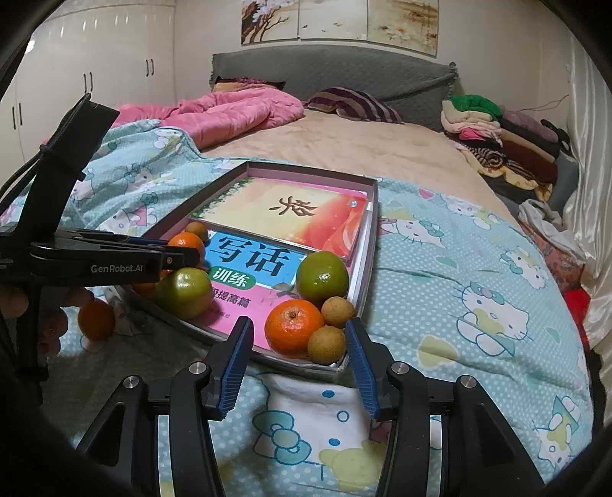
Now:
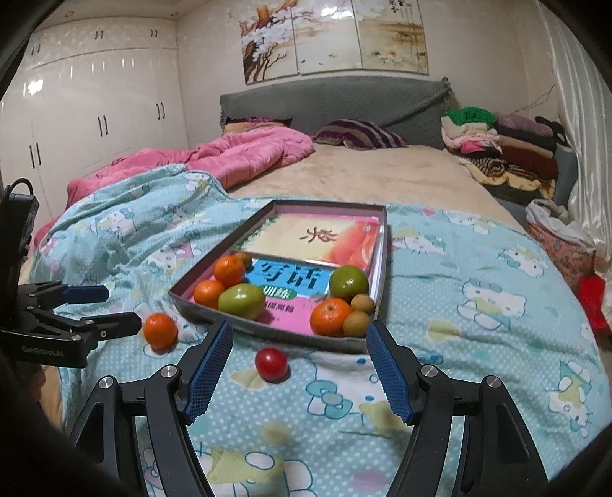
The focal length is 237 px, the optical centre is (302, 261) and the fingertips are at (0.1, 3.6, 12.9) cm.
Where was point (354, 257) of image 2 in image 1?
[334, 238]
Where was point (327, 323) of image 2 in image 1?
[287, 338]
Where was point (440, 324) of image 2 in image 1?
[434, 344]
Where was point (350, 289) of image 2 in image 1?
[324, 288]
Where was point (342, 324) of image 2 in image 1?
[306, 342]
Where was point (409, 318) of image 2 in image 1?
[397, 330]
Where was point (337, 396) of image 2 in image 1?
[292, 435]
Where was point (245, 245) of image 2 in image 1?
[205, 213]
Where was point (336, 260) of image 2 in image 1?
[311, 241]
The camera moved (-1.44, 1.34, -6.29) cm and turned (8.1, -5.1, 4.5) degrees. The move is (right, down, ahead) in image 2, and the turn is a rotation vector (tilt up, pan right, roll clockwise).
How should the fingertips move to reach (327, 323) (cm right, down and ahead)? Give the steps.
Same point in image 1: (287, 338)
Lens distortion: small
With the camera's turn undone = (287, 338) rotated by (-8.1, 5.1, -4.5) degrees = (316, 377)
Shift in y = 377 - 323 = 54 px
Pixels from centre = 377 - 261 = 116 px
Depth = (focal length * move down - pixels from centre * move ahead) / shift = (237 * 1.34 - 116 * (-6.29)) / 54 = (317.58 - (-729.64)) / 54 = 1047.22 / 54 = 19.4 cm
Right of the camera ~ 2.2 cm
Down from the camera ~ 5.2 cm
Offset = (right, down, depth) - fingertips = (2.2, 5.2, 19.4) - (0.1, 3.6, 12.9) = (2.1, 1.6, 6.5) cm
Between the fingers? no
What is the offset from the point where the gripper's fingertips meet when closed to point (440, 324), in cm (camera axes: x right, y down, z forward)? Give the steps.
Same point in image 1: (434, 344)
Lens distortion: large, but it has little effect on this depth
With the camera's turn undone = (434, 344) rotated by (-8.1, 5.1, -4.5) degrees = (481, 377)
Shift in y = 377 - 324 = 53 px
Pixels from centre = 377 - 261 = 116 px
Depth = (focal length * move down - pixels from centre * move ahead) / shift = (237 * 1.34 - 116 * (-6.29)) / 53 = (317.58 - (-729.64)) / 53 = 1047.22 / 53 = 19.8 cm
Right of the camera ~ 13.5 cm
Down from the camera ~ 6.2 cm
Offset = (right, down, depth) - fingertips = (13.5, 6.2, 19.8) - (0.1, 3.6, 12.9) = (13.4, 2.6, 6.9) cm
Between the fingers? no
